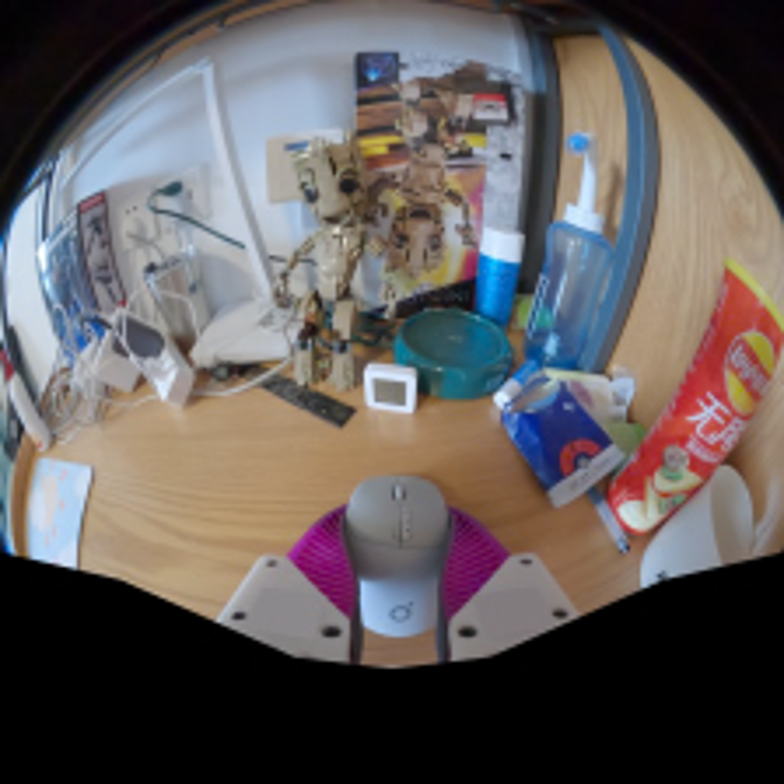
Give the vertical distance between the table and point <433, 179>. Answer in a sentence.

Measured up from the table, point <433, 179> is at 182 mm.

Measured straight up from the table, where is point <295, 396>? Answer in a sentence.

Point <295, 396> is 0 mm above the table.

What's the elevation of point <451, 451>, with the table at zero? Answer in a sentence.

Measured up from the table, point <451, 451> is at 0 mm.

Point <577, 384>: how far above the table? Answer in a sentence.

Point <577, 384> is 25 mm above the table.

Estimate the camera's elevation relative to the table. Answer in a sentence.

The camera is 202 mm above the table.

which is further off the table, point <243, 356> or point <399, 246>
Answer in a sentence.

The one that's higher is point <399, 246>.

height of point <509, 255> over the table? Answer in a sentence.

Measured up from the table, point <509, 255> is at 112 mm.

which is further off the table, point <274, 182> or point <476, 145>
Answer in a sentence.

The one that's higher is point <476, 145>.

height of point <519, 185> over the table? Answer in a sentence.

Relative to the table, the height of point <519, 185> is 188 mm.

